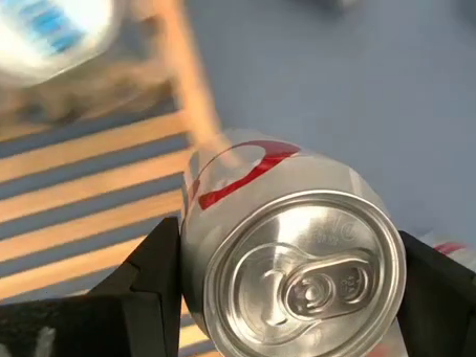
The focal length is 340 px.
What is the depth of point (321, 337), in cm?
8.3
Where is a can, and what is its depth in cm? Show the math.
Location: (294, 251)
Edge pixels: (181, 252), (404, 252)
Size in pixels = 404 - 181 = 223 px
Real size ≈ 5.4 cm
Distance = focal length · real size / size in pixels = 340 · 5.4 / 223 = 8.2 cm
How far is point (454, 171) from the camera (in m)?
0.283
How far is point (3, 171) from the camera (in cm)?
23.8
